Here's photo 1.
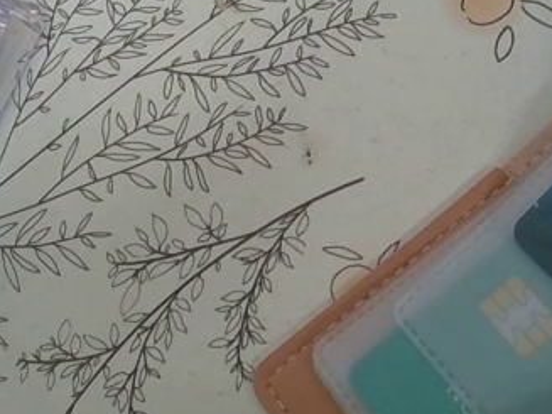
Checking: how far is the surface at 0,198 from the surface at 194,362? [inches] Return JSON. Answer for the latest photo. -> {"estimate_in": 2.3}
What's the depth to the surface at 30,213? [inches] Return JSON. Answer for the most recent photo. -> {"estimate_in": 5.6}
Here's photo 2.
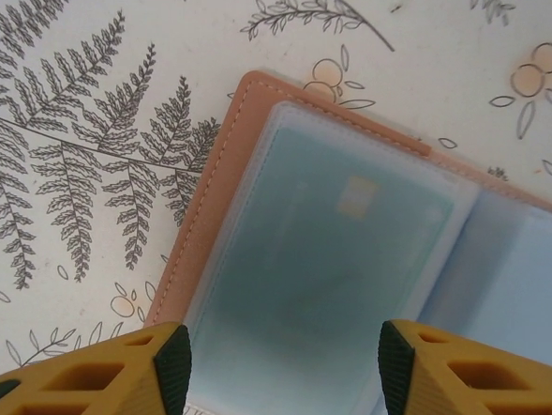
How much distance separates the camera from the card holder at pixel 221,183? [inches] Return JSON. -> {"estimate_in": 4.3}
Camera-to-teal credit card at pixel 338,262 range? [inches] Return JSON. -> {"estimate_in": 4.2}
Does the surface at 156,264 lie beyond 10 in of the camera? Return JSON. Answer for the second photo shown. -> {"estimate": false}
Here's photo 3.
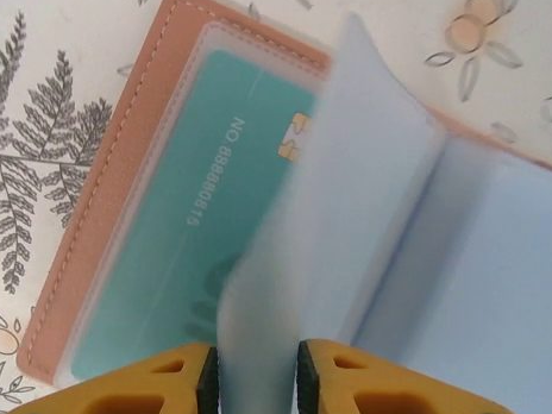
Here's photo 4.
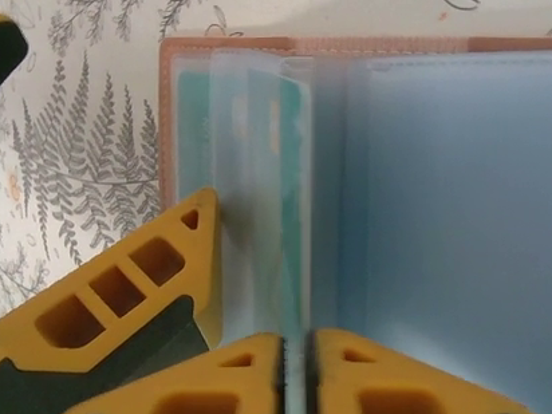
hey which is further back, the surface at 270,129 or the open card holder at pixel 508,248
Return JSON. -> {"estimate": "surface at 270,129"}
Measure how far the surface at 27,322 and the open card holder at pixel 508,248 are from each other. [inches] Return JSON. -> {"estimate_in": 3.7}
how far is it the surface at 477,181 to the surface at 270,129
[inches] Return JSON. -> {"estimate_in": 2.0}
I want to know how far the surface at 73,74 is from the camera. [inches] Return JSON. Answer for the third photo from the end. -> {"estimate_in": 4.4}
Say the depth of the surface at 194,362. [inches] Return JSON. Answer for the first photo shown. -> {"estimate_in": 4.9}
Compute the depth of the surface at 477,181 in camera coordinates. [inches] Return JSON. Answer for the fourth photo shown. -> {"estimate_in": 4.0}
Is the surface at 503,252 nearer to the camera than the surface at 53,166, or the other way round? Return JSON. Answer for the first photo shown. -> {"estimate": "surface at 503,252"}
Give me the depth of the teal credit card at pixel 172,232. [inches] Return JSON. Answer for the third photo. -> {"estimate_in": 4.1}
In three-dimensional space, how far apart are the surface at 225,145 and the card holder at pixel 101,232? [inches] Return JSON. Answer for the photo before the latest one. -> {"estimate_in": 1.5}
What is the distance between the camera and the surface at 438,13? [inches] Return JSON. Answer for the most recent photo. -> {"estimate_in": 4.0}
